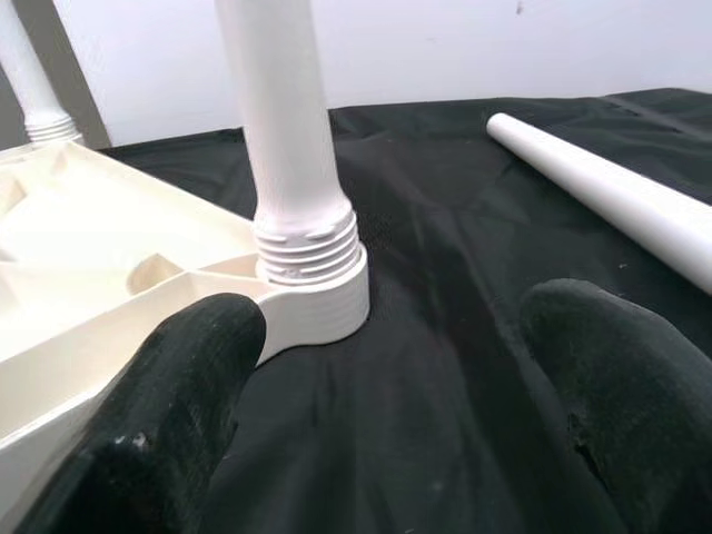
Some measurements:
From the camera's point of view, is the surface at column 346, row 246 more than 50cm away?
Nope
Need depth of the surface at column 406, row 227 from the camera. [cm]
26.9cm.
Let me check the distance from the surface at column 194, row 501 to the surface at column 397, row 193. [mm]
267mm
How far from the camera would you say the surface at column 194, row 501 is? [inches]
Approximately 2.6in.
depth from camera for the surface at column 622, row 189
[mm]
251mm or so.
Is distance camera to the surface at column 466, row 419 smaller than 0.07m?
Nope
